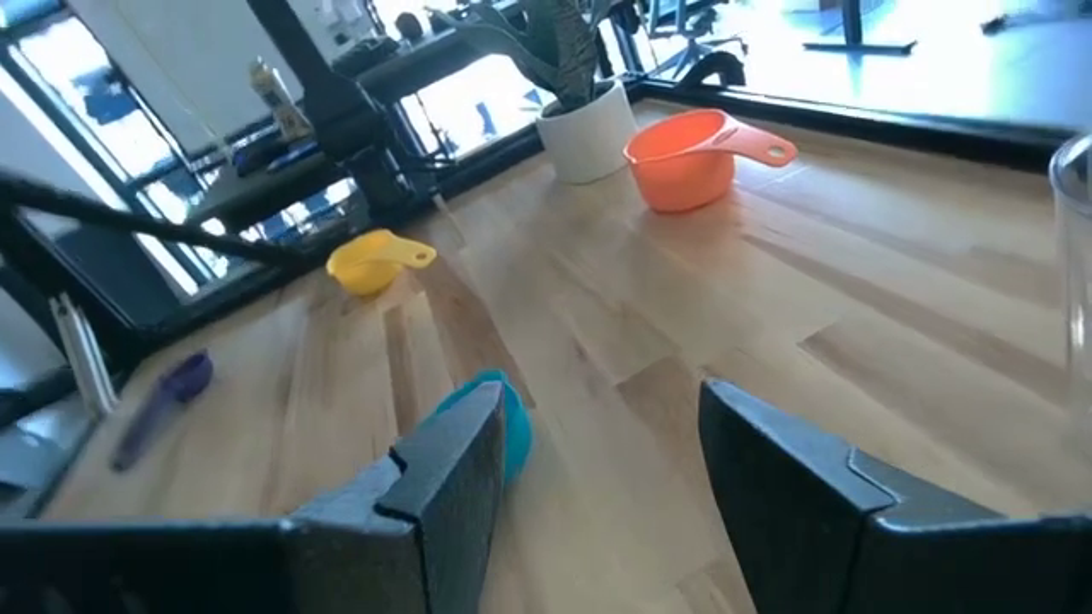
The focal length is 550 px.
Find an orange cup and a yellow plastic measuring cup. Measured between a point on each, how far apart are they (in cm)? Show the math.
Orange cup: at (691, 171), depth ≈ 42.0 cm
Yellow plastic measuring cup: at (365, 263), depth ≈ 53.8 cm
Difference across the image ≈ 29.6 cm
Depth difference = 53.8 - 42.0 = 11.8 cm
Straight-line distance = sqrt(difference across the image^2 + depth difference^2) = sqrt(29.6^2 + 11.8^2) = 31.9 cm
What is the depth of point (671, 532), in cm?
23.2
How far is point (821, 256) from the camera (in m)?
0.336
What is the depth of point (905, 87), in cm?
240.1
